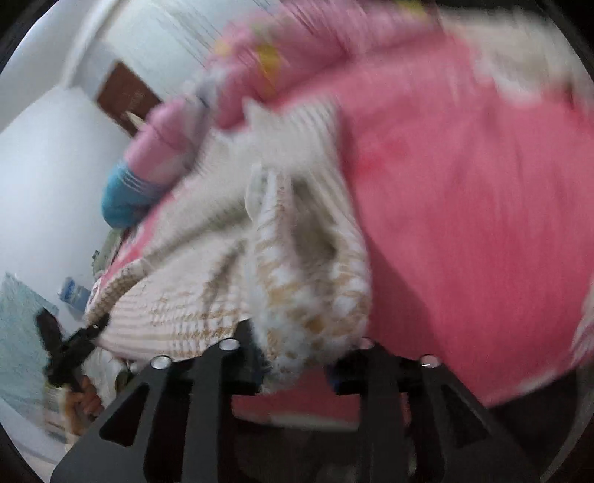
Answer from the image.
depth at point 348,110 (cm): 29
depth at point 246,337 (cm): 9
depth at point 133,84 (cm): 166
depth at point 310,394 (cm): 13
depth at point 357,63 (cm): 46
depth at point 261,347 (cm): 8
